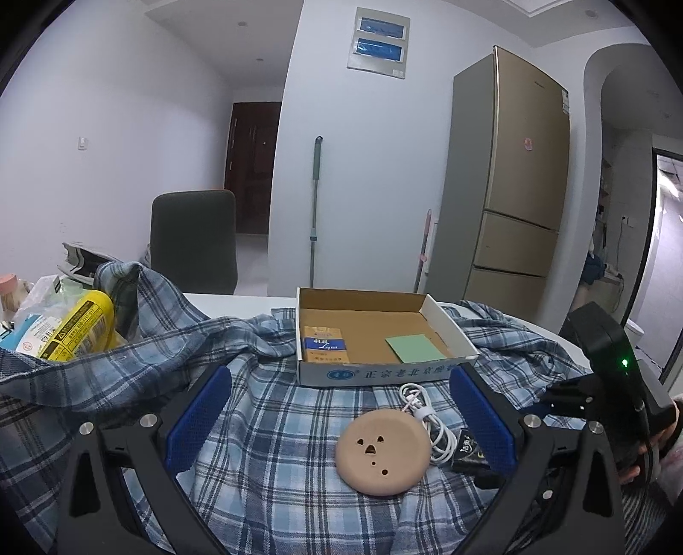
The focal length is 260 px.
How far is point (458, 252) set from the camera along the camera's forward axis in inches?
46.95

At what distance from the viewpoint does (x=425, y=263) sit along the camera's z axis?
1.556 metres

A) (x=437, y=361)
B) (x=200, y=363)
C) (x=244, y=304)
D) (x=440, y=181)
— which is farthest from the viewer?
(x=440, y=181)

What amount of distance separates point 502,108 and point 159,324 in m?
1.293

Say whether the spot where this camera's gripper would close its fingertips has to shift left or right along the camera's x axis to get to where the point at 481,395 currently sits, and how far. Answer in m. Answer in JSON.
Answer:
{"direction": "right", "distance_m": 0.052}

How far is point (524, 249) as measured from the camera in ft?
3.286

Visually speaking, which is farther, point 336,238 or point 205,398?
point 336,238

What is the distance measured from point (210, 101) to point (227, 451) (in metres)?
3.758

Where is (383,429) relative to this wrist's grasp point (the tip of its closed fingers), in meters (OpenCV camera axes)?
(0.037, 0.088, 0.072)

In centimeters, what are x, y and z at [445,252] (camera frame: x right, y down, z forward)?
(56.5, -19.2, 133.5)

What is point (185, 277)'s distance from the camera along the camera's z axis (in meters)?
0.956

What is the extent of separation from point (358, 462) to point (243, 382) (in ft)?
0.463

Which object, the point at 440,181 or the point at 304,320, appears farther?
the point at 440,181

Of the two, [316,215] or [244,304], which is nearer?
[244,304]

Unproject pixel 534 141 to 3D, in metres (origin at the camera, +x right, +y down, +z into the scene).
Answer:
(0.867, -0.655, 0.798)

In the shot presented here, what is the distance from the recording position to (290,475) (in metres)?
0.181

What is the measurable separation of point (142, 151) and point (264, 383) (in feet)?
7.702

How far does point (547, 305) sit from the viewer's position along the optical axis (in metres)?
1.252

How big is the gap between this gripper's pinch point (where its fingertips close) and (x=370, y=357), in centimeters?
23.5

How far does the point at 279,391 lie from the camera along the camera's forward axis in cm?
27.9

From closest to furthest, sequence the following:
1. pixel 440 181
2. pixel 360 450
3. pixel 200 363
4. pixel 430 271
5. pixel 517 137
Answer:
1. pixel 360 450
2. pixel 200 363
3. pixel 517 137
4. pixel 440 181
5. pixel 430 271

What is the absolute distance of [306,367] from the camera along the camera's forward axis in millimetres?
276

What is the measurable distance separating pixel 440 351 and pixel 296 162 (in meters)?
1.241

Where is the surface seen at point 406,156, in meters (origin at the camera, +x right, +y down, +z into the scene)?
(0.361, -0.727, 1.296)

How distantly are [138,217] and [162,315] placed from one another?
2.173 meters

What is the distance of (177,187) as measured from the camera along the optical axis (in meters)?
2.276

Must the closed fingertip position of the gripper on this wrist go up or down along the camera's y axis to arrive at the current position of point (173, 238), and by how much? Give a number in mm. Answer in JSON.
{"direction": "up", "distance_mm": 224}
